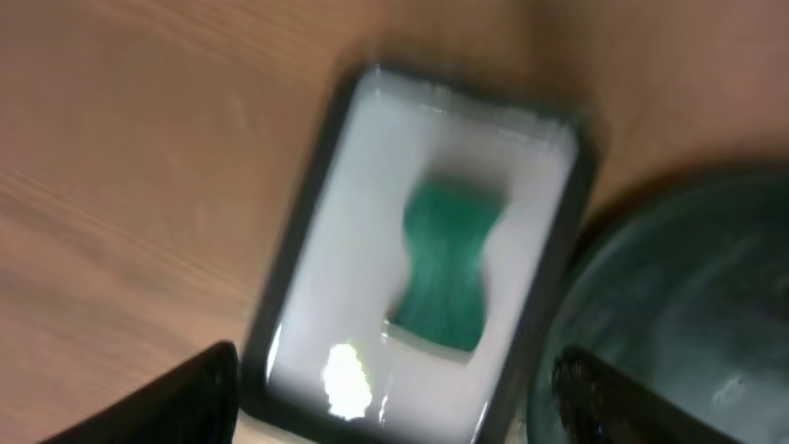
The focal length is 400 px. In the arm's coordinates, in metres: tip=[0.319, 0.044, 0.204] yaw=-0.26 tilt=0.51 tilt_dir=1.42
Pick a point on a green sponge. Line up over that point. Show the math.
Green sponge: pixel (449, 264)
Where the gripper would land: (413, 284)
Gap right in the picture ~ 0.025 m
Gap up in the picture ~ 0.015 m
Picture right, in the arm's axes = (cos(yaw), sin(yaw)) = (cos(-0.26), sin(-0.26)) = (0.966, -0.257)
Picture up, in the arm's axes = (-sin(yaw), cos(yaw)) = (0.257, 0.966)
Move = gap right * picture right + gap up * picture up = 0.025 * (0.966, -0.257) + 0.015 * (0.257, 0.966) = (0.028, 0.008) m
Target = tip + move = (0.319, 0.044) + (0.028, 0.008) = (0.347, 0.052) m
Length of the move = sqrt(0.028**2 + 0.008**2) = 0.029 m
Lined up to begin with (within 0.02 m)? 0.029 >= 0.02, so no
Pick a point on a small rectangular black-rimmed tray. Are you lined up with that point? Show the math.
Small rectangular black-rimmed tray: pixel (308, 247)
Where the gripper would land: (413, 284)
Gap right in the picture ~ -0.083 m
Gap up in the picture ~ 0.027 m
Picture right, in the arm's axes = (cos(yaw), sin(yaw)) = (cos(-0.26), sin(-0.26)) = (0.966, -0.257)
Picture up, in the arm's axes = (-sin(yaw), cos(yaw)) = (0.257, 0.966)
Move = gap right * picture right + gap up * picture up = -0.083 * (0.966, -0.257) + 0.027 * (0.257, 0.966) = (-0.073, 0.047) m
Target = tip + move = (0.319, 0.044) + (-0.073, 0.047) = (0.246, 0.091) m
Length of the move = sqrt((-0.073)**2 + 0.047**2) = 0.087 m
Lined up (within 0.02 m)? 0.087 >= 0.02, so no
